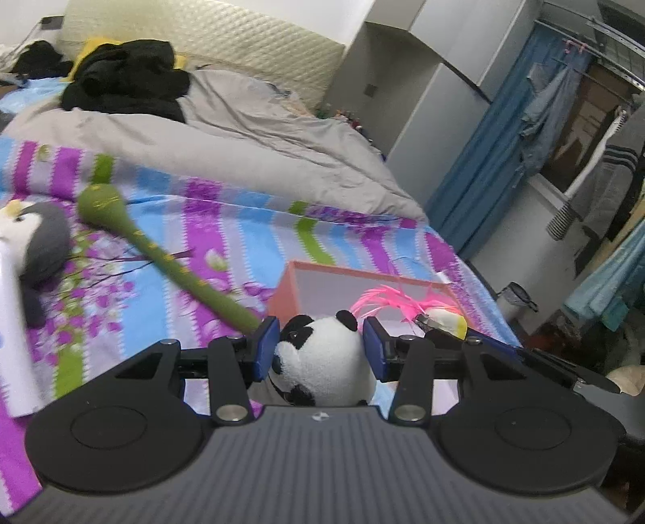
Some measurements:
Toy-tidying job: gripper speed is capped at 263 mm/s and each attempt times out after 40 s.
Operator: From where this photo was taken, how far away is the pink box located at x=282, y=290 in mm? Roughly is fine. Digits only.
Robot: 430
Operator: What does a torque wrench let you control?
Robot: How tightly a fastener is turned
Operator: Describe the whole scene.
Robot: A gripper with black and blue fingers is in front of a bed with a colourful striped, floral cover. Plush toys and an open pink box sit on the bed, with grey bedding and dark clothing behind them. Clothes hang on a rail at the right, near a blue curtain.
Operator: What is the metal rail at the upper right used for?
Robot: Hanging clothes
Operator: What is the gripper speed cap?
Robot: 263 mm/s
Operator: the spot at x=533, y=264 or the black-and-white panda plush located at x=323, y=359 nearer to camera
Robot: black-and-white panda plush located at x=323, y=359
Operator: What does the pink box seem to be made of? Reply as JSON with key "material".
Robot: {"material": "cardboard"}
